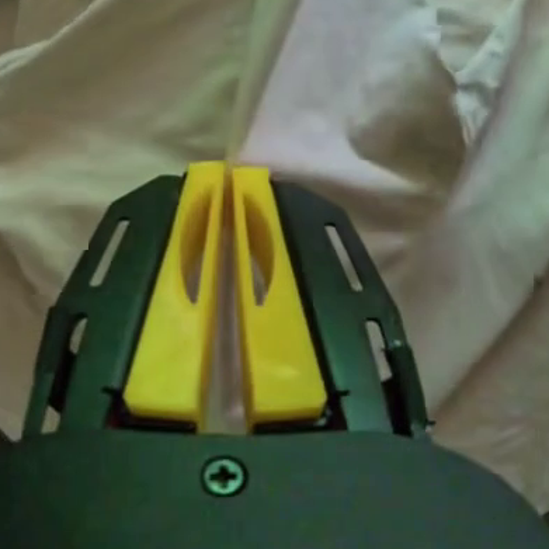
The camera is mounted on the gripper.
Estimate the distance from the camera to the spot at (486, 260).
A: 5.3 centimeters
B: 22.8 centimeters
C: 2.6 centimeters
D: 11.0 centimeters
B: 22.8 centimeters
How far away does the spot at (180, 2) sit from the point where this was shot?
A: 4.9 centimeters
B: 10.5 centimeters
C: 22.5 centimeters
C: 22.5 centimeters
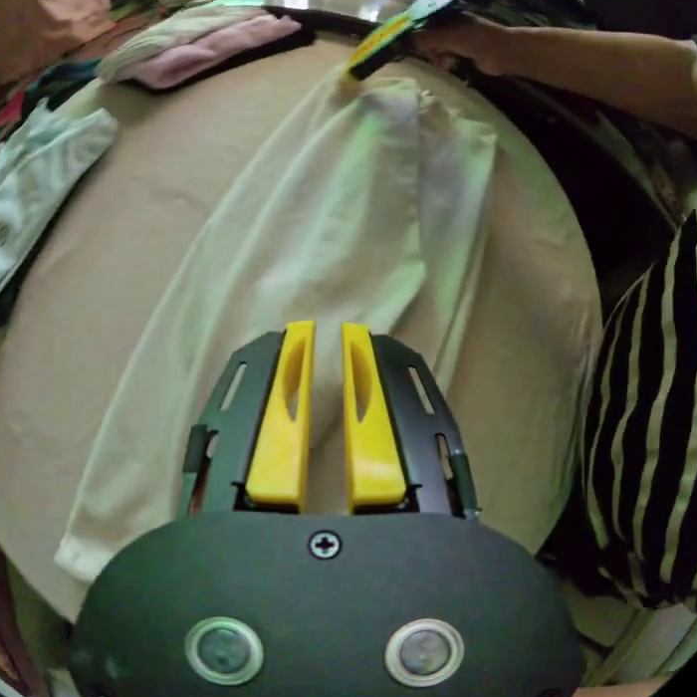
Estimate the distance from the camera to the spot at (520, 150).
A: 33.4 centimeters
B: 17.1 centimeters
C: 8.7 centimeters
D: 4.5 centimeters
A: 33.4 centimeters
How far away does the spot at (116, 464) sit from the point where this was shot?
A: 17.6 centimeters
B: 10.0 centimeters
A: 17.6 centimeters
